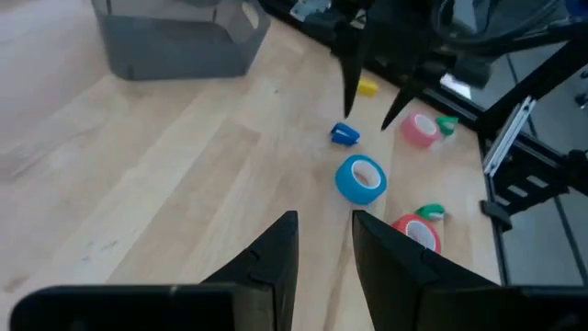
Tell me which of the pink tape roll at (x=419, y=129) and the red tape roll at (x=411, y=224) is more distant from the lens.
Answer: pink tape roll
the pink tape roll at (x=419, y=129), width
Report lengths in cm. Digits only.
Answer: 5.8
Looking at the blue tape roll at (x=360, y=192), how wide is it (cm)? Digits only.
Answer: 5.7
